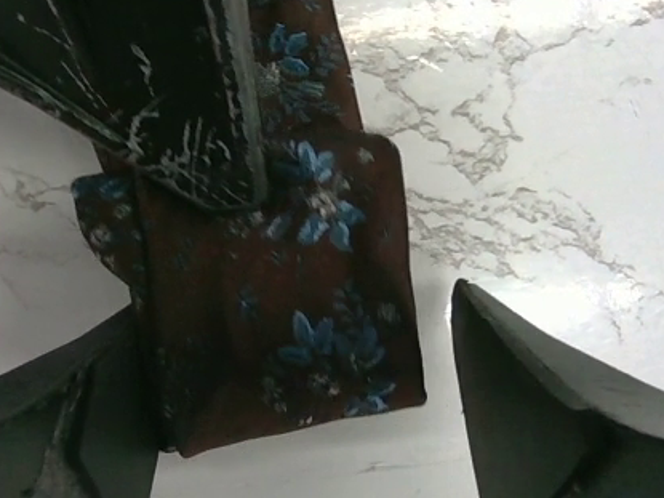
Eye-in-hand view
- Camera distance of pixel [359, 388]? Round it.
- 13 cm from the camera.
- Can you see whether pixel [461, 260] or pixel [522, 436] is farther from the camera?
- Pixel [461, 260] is further away.
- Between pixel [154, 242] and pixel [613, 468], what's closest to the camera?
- It looks like pixel [613, 468] is nearer.
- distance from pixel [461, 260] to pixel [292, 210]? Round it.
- Roughly 6 cm in a straight line.
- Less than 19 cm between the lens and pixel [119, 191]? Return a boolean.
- true
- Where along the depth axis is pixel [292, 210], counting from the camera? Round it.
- That's 12 cm.
